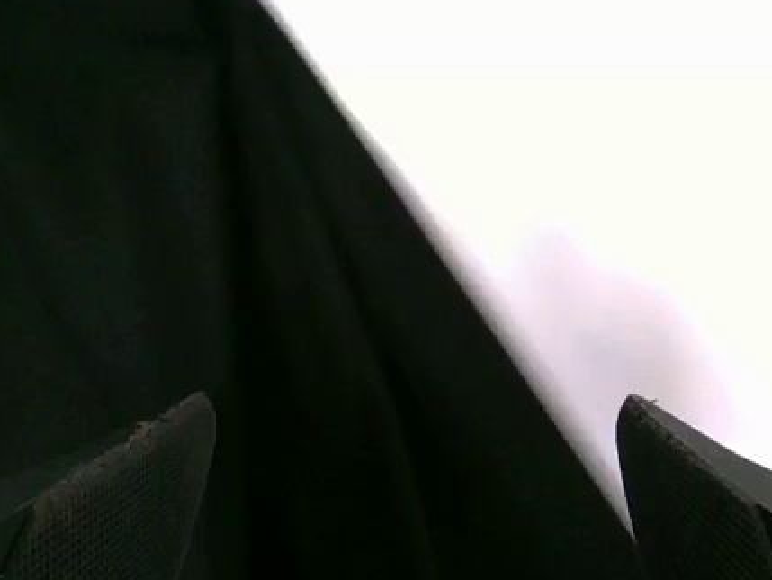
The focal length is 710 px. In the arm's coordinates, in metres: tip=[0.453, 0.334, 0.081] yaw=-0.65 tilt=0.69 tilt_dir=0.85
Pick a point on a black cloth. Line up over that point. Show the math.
Black cloth: pixel (65, 217)
Spot straight below the gripper: (409, 352)
Offset right in the image: about -0.090 m
Offset up in the image: about 0.038 m
Image right, in the arm's axes = (cos(yaw), sin(yaw)) = (cos(-0.65), sin(-0.65)) = (0.796, -0.605)
Image up, in the arm's axes = (-sin(yaw), cos(yaw)) = (0.605, 0.796)
Move = offset right * image right + offset up * image up = -0.090 * (0.796, -0.605) + 0.038 * (0.605, 0.796) = (-0.049, 0.085) m
Target = tip + move = (0.453, 0.334) + (-0.049, 0.085) = (0.404, 0.419) m
Length of the move = sqrt((-0.049)^2 + 0.085^2) = 0.098 m
Lined up before moving (within 0.02 m)? 0.098 >= 0.02, so no
